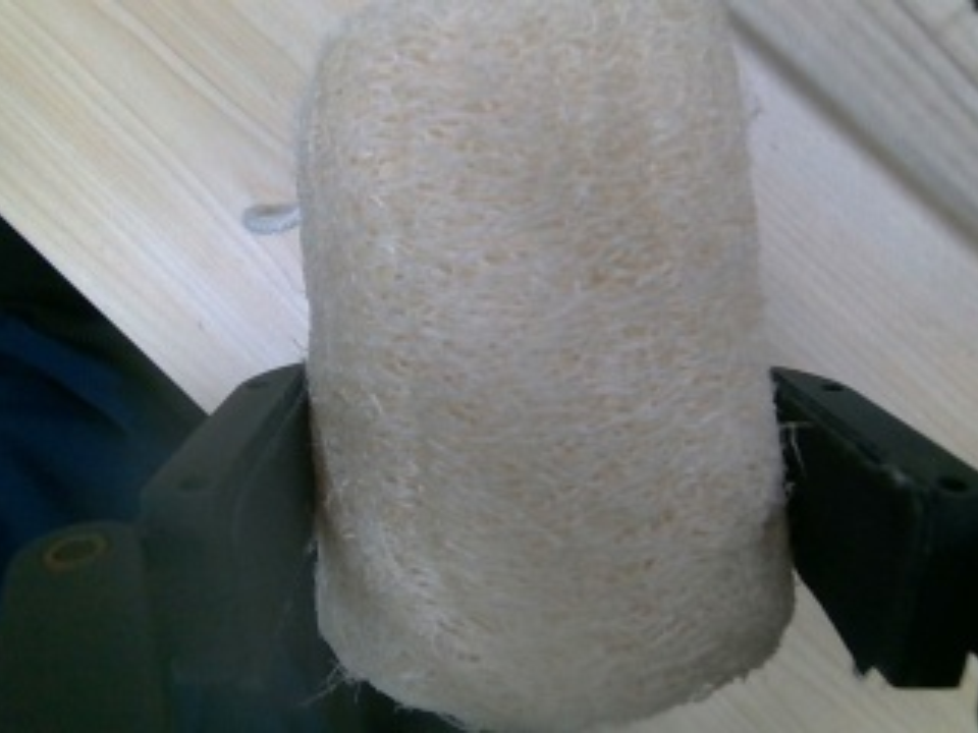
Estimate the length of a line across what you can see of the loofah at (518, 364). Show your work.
Physical size ~ 5.3 cm
Edges: (310, 373), (762, 354)
Apparent size = sqrt((762 - 310)**2 + (373 - 354)**2) = 452 px
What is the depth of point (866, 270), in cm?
15.7
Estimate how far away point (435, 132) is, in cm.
7.0
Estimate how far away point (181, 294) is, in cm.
21.3
